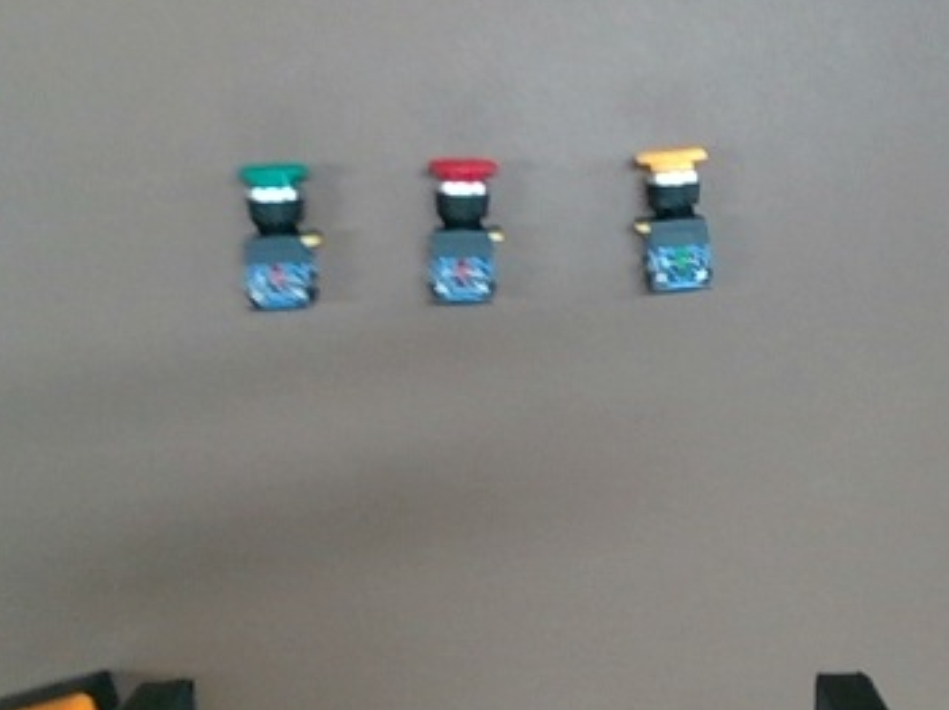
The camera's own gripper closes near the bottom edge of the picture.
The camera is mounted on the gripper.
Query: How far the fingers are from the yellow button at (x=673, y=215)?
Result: 45 cm
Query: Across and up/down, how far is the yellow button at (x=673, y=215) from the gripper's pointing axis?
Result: right 7 cm, up 6 cm
